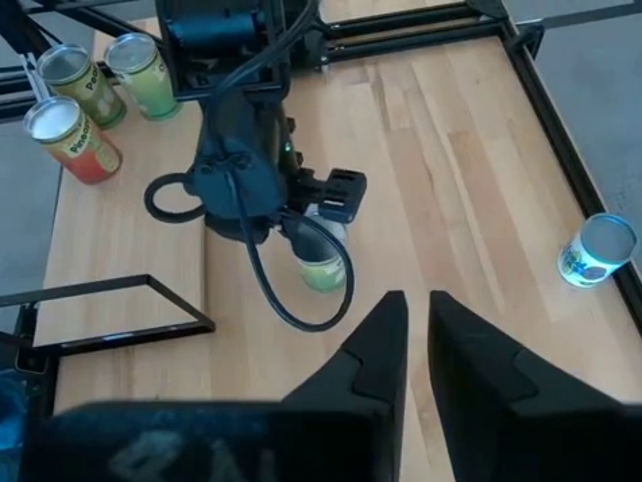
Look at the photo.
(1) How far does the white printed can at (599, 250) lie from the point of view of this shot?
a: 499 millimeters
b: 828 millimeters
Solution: a: 499 millimeters
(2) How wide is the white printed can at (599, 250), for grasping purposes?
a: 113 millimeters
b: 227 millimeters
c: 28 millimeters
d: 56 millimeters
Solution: d: 56 millimeters
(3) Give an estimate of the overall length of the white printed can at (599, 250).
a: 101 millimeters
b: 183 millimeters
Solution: a: 101 millimeters
